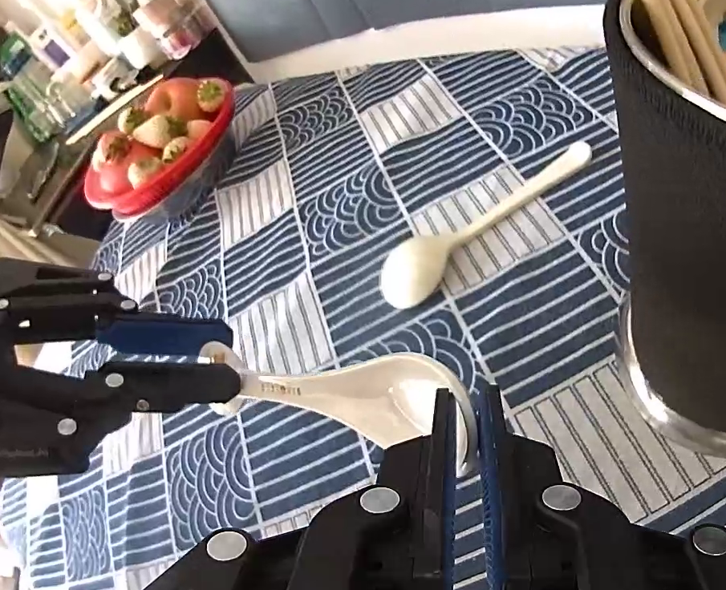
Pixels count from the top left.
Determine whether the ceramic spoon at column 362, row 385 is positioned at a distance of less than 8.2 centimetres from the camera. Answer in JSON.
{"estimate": false}
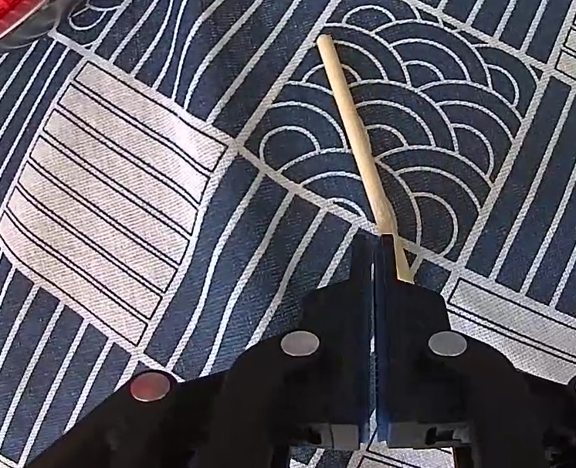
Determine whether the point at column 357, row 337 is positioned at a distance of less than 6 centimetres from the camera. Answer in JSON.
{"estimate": false}
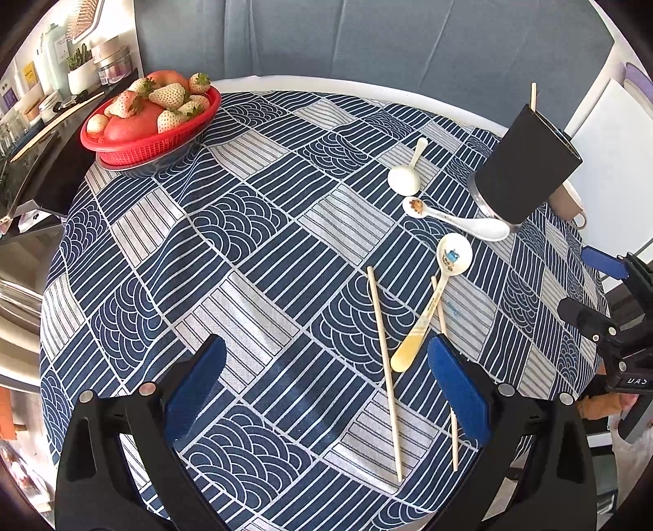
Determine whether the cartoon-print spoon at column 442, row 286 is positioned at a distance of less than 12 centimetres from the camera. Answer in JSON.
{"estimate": false}
